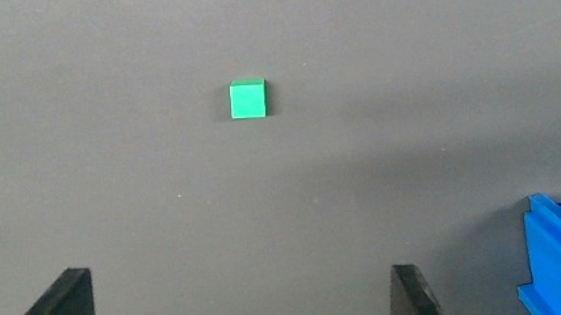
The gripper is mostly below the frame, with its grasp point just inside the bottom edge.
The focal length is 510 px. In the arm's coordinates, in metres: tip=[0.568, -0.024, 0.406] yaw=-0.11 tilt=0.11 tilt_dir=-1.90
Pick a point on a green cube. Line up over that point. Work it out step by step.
Green cube: pixel (247, 92)
Spot straight below the gripper: (275, 93)
Offset right in the image: about -0.028 m
Offset up in the image: about 0.006 m
Image right, in the arm's axes = (cos(yaw), sin(yaw)) = (cos(-0.11), sin(-0.11)) = (0.994, -0.110)
Image up, in the arm's axes = (-sin(yaw), cos(yaw)) = (0.110, 0.994)
Move = offset right * image right + offset up * image up = -0.028 * (0.994, -0.110) + 0.006 * (0.110, 0.994) = (-0.027, 0.009) m
New position = tip + move = (0.568, -0.024) + (-0.027, 0.009) = (0.541, -0.015) m
Length of the move = sqrt((-0.027)^2 + 0.009^2) = 0.028 m
Already lined up (within 0.02 m)? 0.028 >= 0.02, so no
